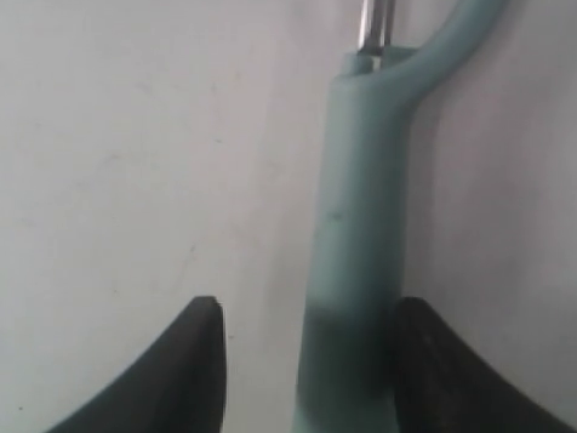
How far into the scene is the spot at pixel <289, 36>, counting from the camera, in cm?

Maybe 12.8cm.

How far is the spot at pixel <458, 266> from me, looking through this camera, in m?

Estimated at 0.140m.

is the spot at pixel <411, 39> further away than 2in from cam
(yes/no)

Yes

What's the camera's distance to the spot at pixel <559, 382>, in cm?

Somewhere near 14.6cm.

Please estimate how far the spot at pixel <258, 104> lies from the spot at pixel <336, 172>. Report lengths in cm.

About 2.5cm.

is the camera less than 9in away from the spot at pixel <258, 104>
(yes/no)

Yes

